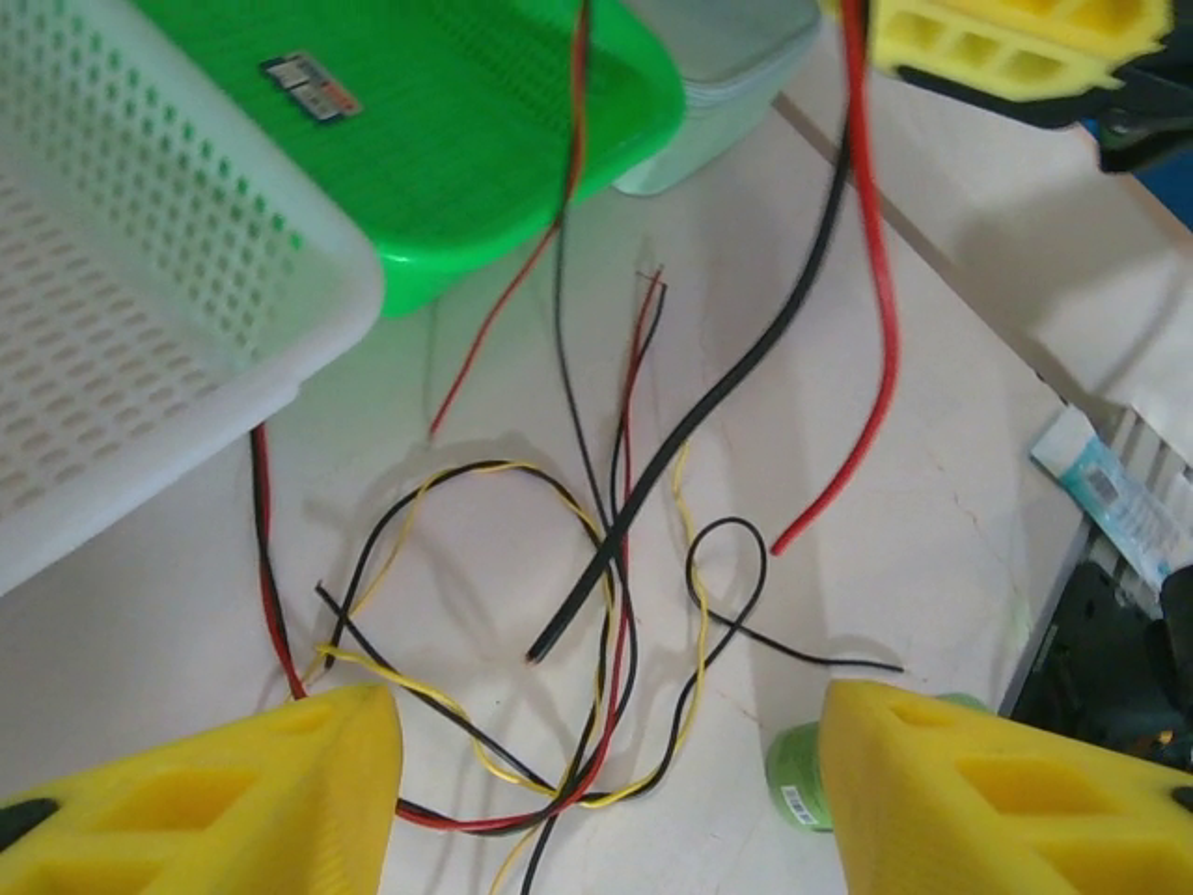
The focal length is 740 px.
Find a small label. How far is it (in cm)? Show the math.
Location: (295, 73)
Opposite edges: (280, 58), (344, 117)
Apparent size = sqrt((344 - 280)^2 + (117 - 58)^2) = 87 px
True size: about 5.3 cm
Depth = focal length * true size / apparent size = 740 * 5.3 / 87 = 45.1 cm
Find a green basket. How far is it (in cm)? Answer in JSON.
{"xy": [444, 168], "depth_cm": 44.9}
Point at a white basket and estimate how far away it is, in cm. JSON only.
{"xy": [183, 278], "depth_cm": 32.9}
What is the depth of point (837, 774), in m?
0.09
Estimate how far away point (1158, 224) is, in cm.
57.6
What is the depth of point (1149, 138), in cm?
15.6
